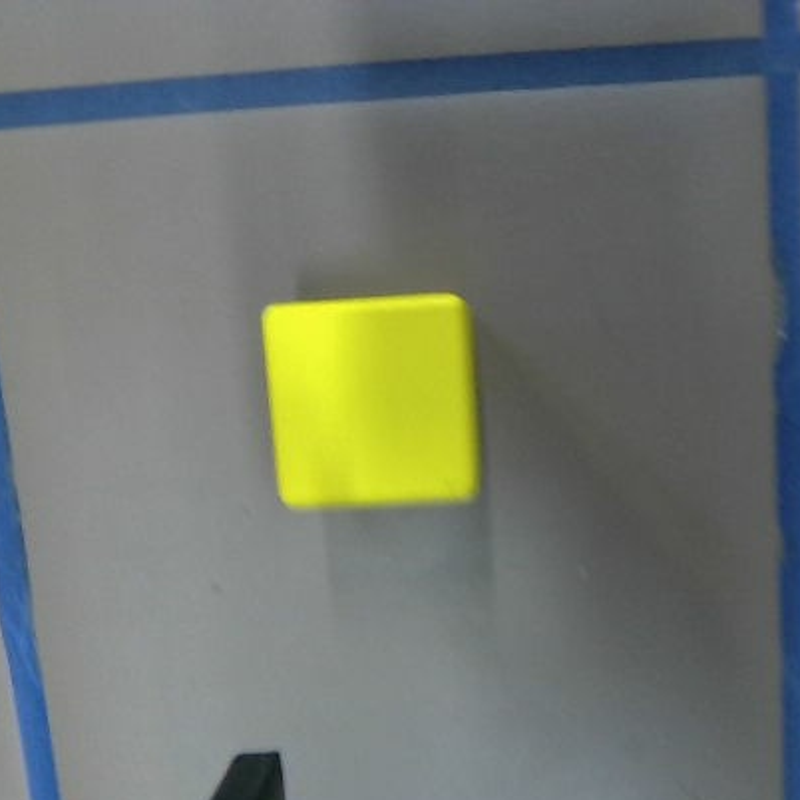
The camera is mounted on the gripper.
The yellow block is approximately 51 millimeters in width.
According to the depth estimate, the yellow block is 225 millimeters from the camera.
